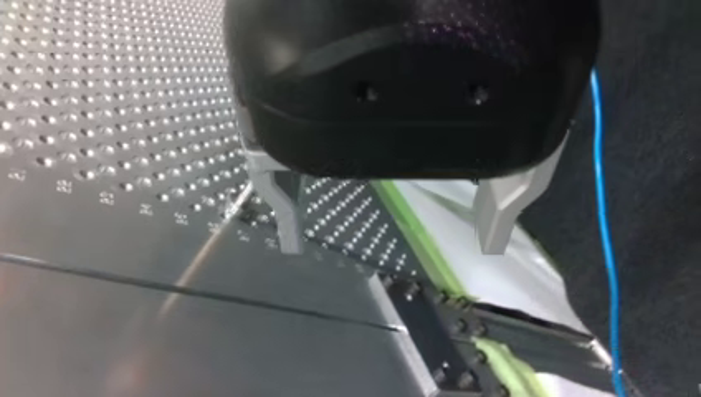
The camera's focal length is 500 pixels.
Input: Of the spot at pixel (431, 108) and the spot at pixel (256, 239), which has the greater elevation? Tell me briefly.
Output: The one that's higher is the spot at pixel (431, 108).
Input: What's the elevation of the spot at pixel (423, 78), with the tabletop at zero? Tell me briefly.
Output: Measured up from the tabletop, the spot at pixel (423, 78) is at 15.5 centimetres.
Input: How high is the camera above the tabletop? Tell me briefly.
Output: The camera is 16.2 centimetres above the tabletop.
